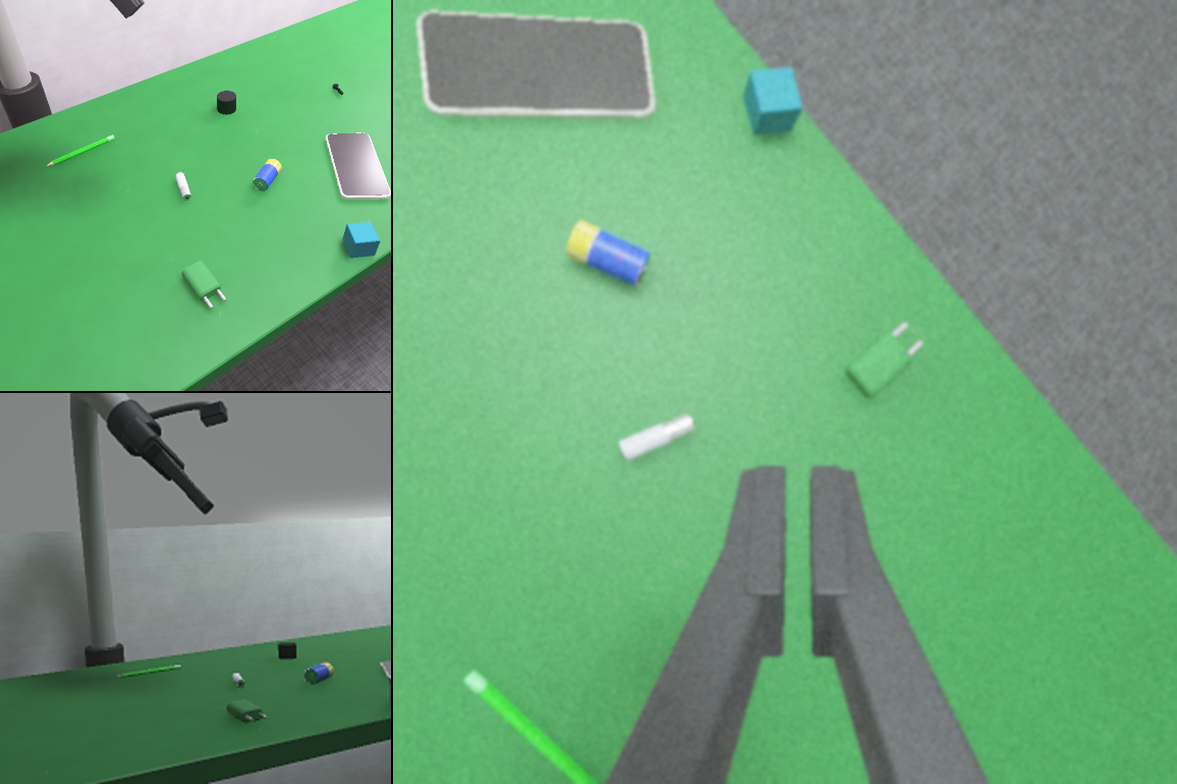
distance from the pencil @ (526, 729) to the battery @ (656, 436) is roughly 200 mm
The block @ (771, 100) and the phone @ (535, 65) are 169 mm apart.
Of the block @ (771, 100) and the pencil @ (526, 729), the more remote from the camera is the block.
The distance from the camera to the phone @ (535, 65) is 423 mm.
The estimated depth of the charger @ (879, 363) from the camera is 451 mm.
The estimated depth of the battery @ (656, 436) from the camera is 408 mm.
